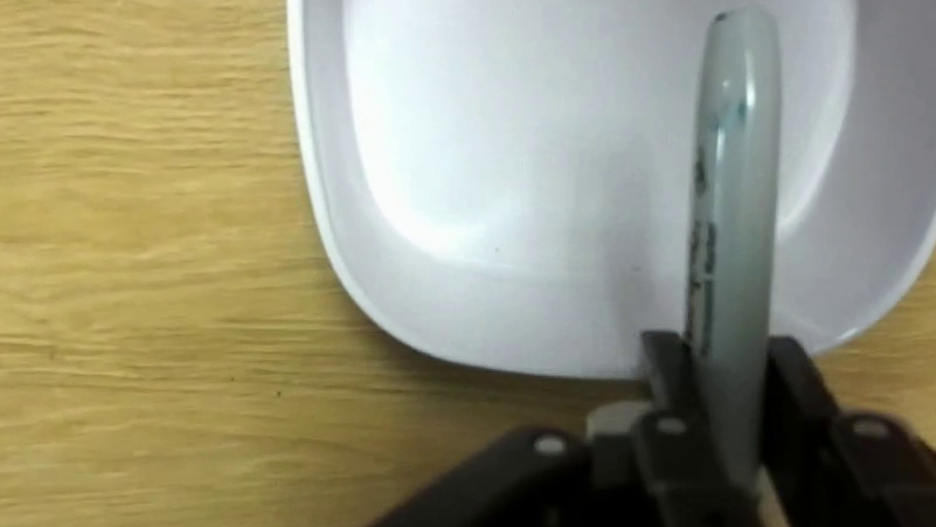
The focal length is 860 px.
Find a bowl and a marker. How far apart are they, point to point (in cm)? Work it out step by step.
Bowl: pixel (542, 325), depth ≈ 28.1 cm
Marker: pixel (735, 171), depth ≈ 14.8 cm
Difference in the image plane ≈ 4.5 cm
Depth difference = 28.1 − 14.8 = 13.3 cm
Total distance = √(difference in the image plane² + depth difference²) = √(4.5² + 13.3²) = 14.0 cm
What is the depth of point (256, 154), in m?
0.271
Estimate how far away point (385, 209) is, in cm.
27.6
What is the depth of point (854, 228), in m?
0.264
